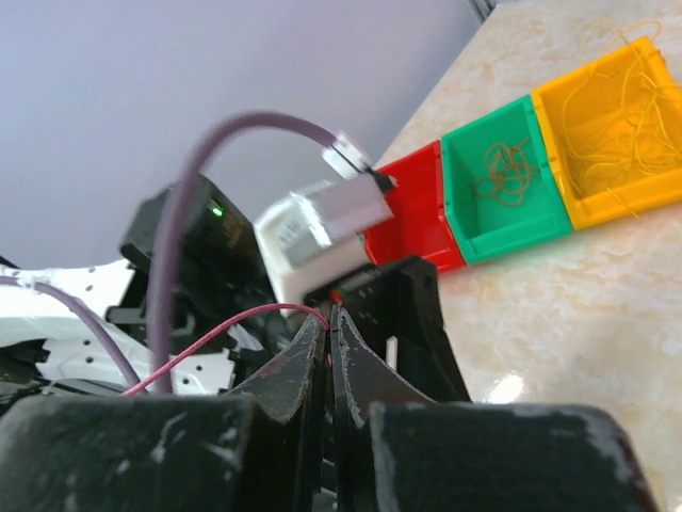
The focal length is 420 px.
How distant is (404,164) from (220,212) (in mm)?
423

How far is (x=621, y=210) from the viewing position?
0.407 m

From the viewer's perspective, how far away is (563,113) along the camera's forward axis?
1.629 ft

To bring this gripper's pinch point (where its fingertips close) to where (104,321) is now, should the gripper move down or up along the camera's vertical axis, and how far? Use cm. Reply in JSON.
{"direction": "down", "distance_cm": 2.6}

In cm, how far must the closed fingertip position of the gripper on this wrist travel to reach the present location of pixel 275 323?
10.1

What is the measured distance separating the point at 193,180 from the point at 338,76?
608mm

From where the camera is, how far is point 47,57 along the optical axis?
0.550m

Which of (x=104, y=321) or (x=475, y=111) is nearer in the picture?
(x=104, y=321)

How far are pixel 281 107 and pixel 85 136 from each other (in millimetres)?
308

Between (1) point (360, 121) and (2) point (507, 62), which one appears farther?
(1) point (360, 121)

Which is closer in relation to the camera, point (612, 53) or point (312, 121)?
point (612, 53)

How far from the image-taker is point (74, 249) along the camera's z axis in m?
0.651

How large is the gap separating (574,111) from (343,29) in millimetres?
423

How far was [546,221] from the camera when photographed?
44.4cm

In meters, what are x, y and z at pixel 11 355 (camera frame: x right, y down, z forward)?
(-0.314, 0.092, 0.393)

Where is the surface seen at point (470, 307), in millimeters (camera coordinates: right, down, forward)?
(156, 58, 502)

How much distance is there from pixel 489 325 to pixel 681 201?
22.3cm

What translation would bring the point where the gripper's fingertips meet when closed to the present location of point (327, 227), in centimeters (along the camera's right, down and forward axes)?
(-0.2, -3.3, 2.5)

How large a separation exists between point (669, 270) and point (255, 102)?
0.615 metres

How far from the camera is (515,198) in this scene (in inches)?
21.00

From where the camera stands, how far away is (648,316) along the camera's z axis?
0.377m

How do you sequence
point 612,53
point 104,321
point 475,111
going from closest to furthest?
1. point 104,321
2. point 612,53
3. point 475,111

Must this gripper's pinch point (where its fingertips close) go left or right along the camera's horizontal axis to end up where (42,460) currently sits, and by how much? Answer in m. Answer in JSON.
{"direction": "left", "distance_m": 0.019}

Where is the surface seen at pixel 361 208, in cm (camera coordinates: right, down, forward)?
(0.9, -2.2, 18.1)

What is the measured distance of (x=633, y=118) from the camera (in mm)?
479

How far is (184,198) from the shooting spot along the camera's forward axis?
21.6 centimetres

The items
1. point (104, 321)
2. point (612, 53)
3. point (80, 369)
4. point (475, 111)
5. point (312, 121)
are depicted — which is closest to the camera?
point (104, 321)
